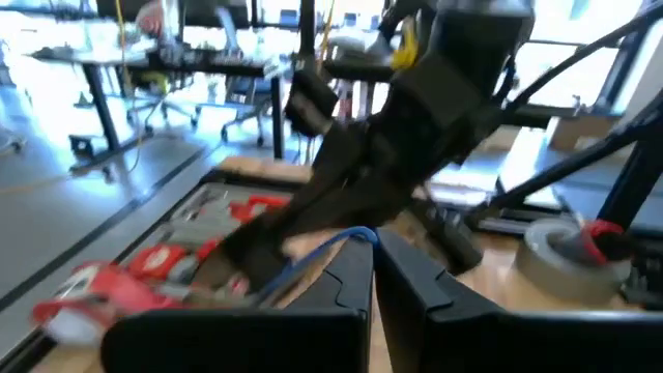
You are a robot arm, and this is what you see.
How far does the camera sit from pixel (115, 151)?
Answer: About 2.81 m
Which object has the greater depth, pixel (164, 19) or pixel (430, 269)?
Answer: Pixel (164, 19)
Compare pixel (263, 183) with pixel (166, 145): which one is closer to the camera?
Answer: Pixel (263, 183)
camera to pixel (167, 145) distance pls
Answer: About 3.00 m
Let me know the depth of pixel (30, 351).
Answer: About 0.37 m
